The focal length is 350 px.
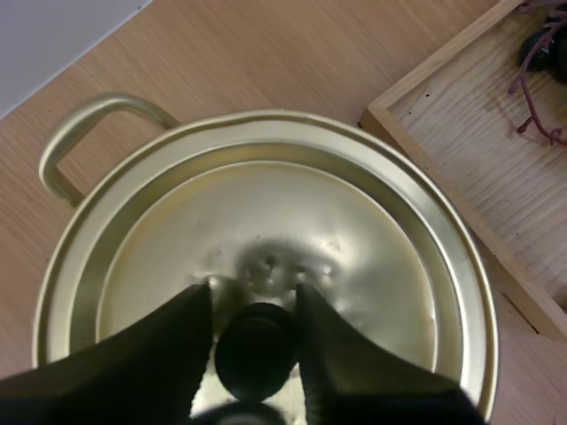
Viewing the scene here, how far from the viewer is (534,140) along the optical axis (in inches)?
7.72

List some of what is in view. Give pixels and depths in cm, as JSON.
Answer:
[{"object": "black knob", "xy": [258, 350], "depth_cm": 10.7}]

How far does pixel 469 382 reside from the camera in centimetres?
12.4

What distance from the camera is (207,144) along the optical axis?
0.135 meters

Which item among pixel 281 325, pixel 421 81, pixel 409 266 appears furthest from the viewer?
pixel 421 81

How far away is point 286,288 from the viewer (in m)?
0.133

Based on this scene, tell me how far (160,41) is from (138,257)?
6.05 inches

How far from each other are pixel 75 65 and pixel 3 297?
0.499ft

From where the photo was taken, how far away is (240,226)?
0.454 feet

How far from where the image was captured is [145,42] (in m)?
0.220

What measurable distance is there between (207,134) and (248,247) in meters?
0.047

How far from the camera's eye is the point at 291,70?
0.705 feet

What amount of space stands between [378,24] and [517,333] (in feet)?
0.667

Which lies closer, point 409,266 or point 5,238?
point 409,266

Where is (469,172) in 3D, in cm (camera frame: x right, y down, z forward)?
(10.3, -2.3, 19.6)

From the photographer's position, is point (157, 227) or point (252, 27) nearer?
point (157, 227)

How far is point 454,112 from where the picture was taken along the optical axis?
0.199m

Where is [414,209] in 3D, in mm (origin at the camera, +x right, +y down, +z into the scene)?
(47, -1, 131)
